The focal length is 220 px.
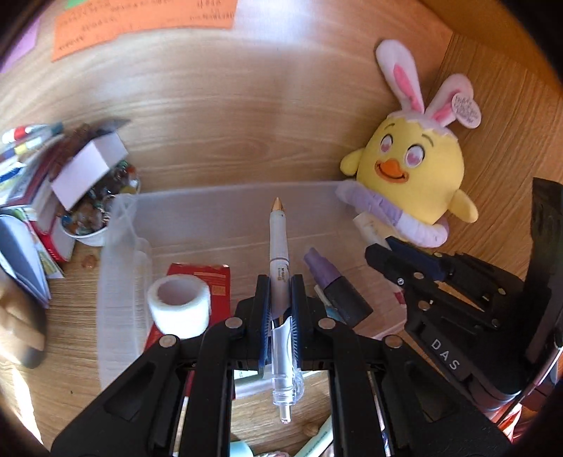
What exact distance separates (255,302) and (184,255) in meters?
0.150

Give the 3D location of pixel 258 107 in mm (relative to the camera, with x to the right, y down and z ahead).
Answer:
(-27, -140, 223)

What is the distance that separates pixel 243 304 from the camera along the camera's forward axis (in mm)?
96

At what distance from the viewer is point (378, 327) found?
201 millimetres

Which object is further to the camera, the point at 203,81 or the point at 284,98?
the point at 284,98

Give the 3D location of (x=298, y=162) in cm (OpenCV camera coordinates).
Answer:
(2.6, -9.4, 30.6)

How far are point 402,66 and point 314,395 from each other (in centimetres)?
37.6

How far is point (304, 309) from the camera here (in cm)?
8.9

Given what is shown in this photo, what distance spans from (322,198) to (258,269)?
10.3 cm

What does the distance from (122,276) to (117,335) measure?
0.052m

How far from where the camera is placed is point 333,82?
22.0cm

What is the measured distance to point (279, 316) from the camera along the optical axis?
11.0cm

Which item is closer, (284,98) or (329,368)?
(329,368)

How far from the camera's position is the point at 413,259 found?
0.451 feet

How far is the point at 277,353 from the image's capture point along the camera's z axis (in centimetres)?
10.4

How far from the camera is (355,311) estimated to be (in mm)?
165

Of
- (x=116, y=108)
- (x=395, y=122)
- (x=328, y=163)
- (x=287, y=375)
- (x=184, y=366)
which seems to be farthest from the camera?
(x=328, y=163)

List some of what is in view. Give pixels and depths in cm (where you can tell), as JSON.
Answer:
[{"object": "purple marker", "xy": [334, 285], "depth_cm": 18.1}, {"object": "clear plastic bin", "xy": [116, 281]}, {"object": "white tape roll", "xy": [179, 308], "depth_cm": 10.4}, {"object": "red packet", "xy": [208, 277]}, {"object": "white pen", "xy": [278, 242], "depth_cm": 13.2}]
